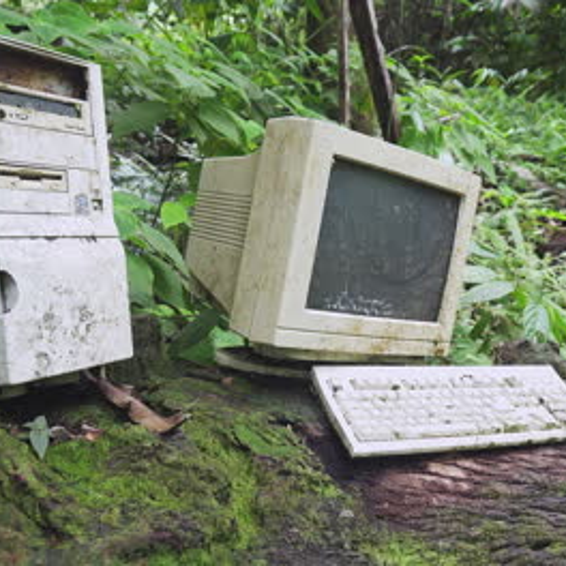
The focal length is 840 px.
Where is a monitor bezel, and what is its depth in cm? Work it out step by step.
Location: (301, 236)
Endpoints: (318, 121), (344, 350)
Apparent size = √((344 − 318)² + (350 − 121)²) = 230 px
Actual size ≈ 33.6 cm
Depth = focal length × actual size ÷ apparent size = 840 × 33.6 ÷ 230 = 122.7 cm
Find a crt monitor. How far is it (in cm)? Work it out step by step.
Location: (333, 243)
Endpoints: (194, 219), (462, 266)
Apparent size = √((462 − 194)² + (266 − 219)²) = 272 px
Actual size ≈ 42.3 cm
Depth = focal length × actual size ÷ apparent size = 840 × 42.3 ÷ 272 = 130.6 cm
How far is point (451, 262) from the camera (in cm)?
147.7
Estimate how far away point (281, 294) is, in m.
1.208
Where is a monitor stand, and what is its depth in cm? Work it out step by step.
Location: (290, 361)
Endpoints: (215, 359), (416, 359)
Apparent size = 416 − 215 = 201 px
Actual size ≈ 31.2 cm
Depth = focal length × actual size ÷ apparent size = 840 × 31.2 ÷ 201 = 130.4 cm
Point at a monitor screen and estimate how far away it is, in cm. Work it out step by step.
Location: (382, 245)
Endpoints: (374, 316), (391, 174)
Apparent size = √((391 − 374)² + (316 − 174)²) = 143 px
Actual size ≈ 23.1 cm
Depth = focal length × actual size ÷ apparent size = 840 × 23.1 ÷ 143 = 135.7 cm
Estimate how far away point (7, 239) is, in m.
0.947
